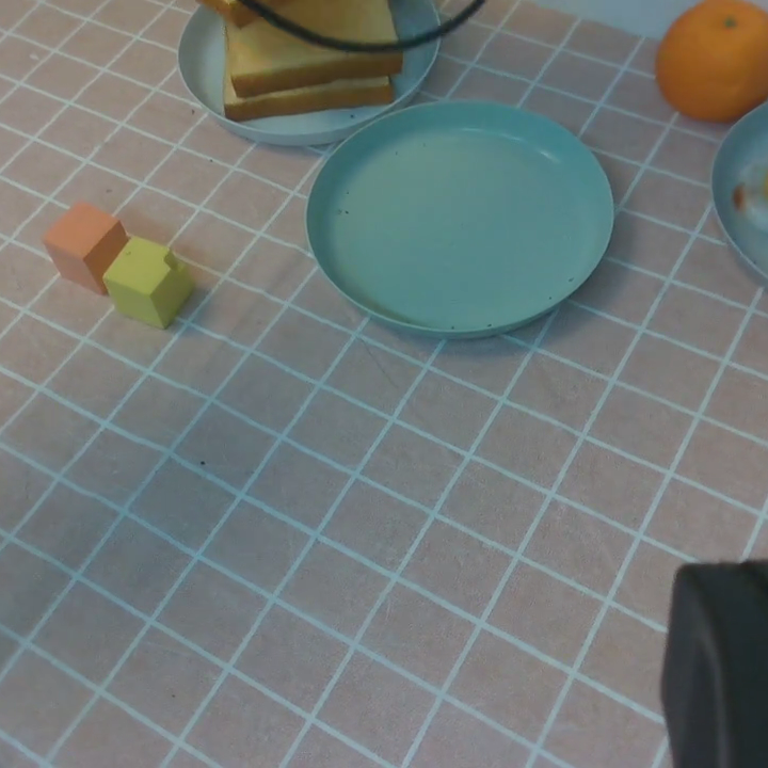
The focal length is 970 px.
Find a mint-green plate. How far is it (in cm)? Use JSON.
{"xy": [462, 211], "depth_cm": 62.7}
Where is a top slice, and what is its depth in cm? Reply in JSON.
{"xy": [276, 62], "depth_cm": 65.8}
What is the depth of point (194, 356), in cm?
58.4
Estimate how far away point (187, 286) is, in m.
0.60
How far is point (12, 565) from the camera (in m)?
0.52
